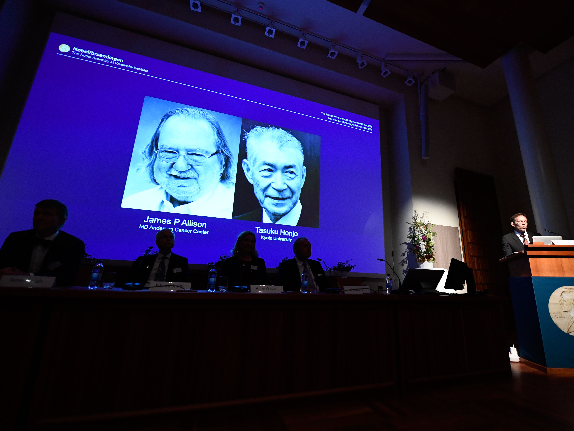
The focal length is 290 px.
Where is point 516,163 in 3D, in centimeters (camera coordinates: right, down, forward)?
(470, -105, 572)

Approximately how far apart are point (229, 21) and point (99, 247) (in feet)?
11.8

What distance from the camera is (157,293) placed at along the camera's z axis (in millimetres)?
1433

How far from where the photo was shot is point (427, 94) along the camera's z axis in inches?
207

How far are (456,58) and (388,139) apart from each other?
1.73m

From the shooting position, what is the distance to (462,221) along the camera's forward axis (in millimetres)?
5170

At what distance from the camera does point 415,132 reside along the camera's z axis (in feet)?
17.1

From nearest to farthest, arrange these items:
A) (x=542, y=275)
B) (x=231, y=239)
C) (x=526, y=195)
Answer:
(x=542, y=275) → (x=231, y=239) → (x=526, y=195)

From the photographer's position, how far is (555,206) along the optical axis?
144 inches

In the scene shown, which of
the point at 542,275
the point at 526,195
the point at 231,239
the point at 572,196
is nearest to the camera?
the point at 542,275

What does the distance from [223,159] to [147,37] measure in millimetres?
2040

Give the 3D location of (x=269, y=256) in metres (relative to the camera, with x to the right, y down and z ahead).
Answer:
(-0.23, 0.54, 3.82)

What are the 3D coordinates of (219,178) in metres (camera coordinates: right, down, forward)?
(-0.89, -0.49, 3.85)

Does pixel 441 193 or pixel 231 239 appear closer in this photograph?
pixel 231 239

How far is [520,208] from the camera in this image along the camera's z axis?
5.58 metres

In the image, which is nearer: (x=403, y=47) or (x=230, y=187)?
(x=230, y=187)

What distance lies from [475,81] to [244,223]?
17.8 ft

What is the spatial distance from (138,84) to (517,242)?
16.3 ft

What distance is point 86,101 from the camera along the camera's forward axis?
355 cm

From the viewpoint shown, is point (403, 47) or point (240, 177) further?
point (403, 47)

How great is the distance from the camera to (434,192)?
5137 mm

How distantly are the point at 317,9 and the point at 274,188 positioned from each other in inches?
108

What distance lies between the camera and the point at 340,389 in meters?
1.66
